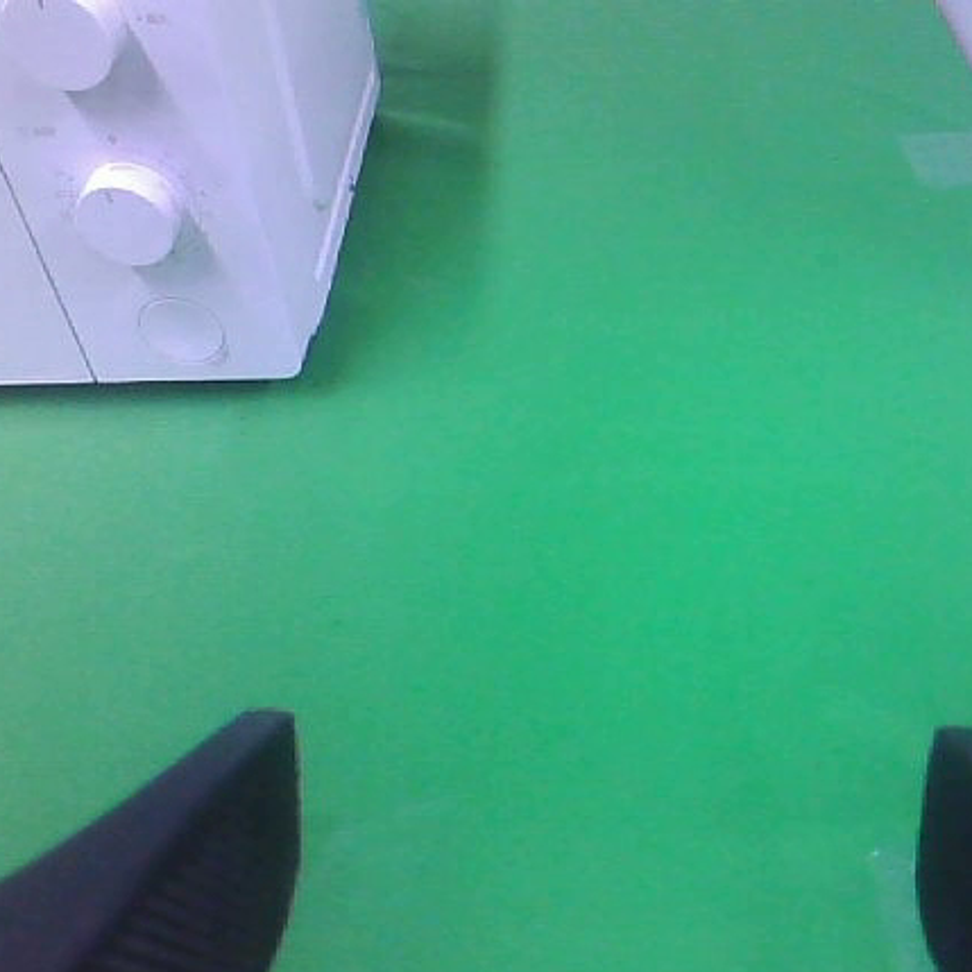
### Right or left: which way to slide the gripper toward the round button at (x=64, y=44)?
left

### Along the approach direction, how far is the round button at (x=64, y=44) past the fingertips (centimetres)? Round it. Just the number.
32

